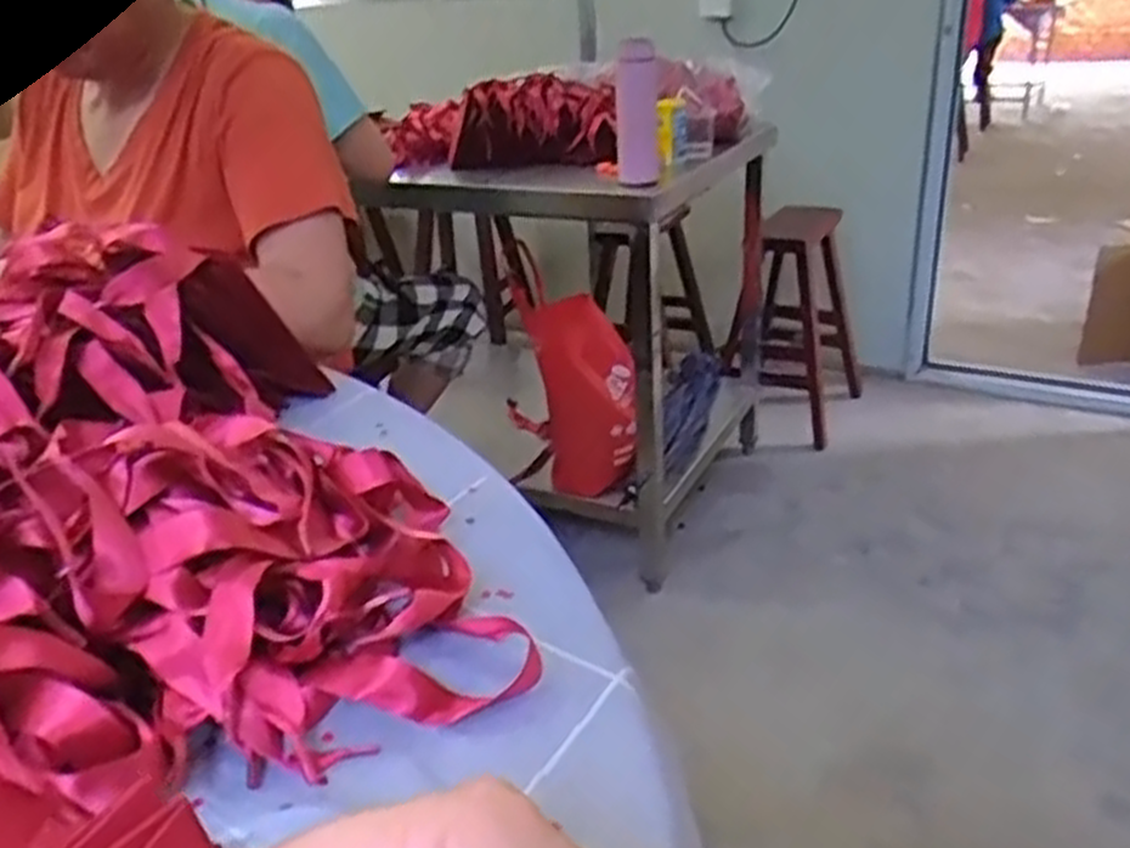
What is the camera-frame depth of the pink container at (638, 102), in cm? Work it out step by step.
Edges: (636, 37), (638, 186)
True size across the view ≈ 22.4 cm
Size in pixels = √((638 - 636)² + (186 - 37)²) = 149 px
Focal length ≈ 960 px
Depth = focal length × true size / size in pixels = 960 × 22.4 / 149 = 144.3 cm
